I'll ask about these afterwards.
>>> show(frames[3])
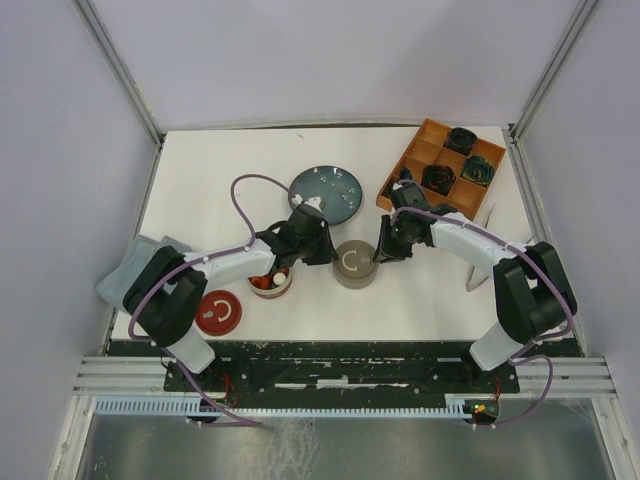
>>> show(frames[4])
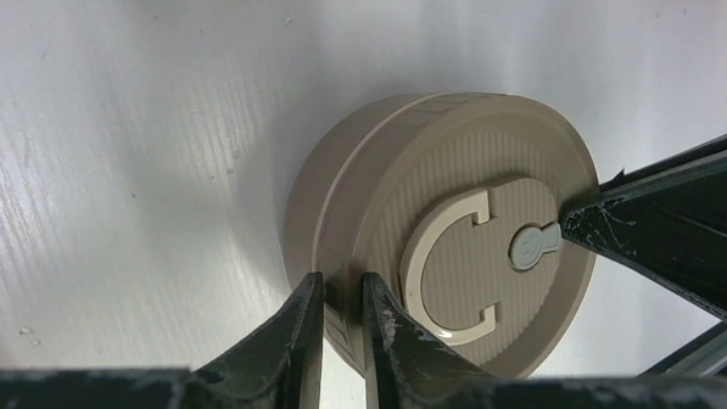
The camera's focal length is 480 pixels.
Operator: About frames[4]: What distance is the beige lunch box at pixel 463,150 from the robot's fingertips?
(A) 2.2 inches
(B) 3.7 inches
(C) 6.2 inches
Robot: A
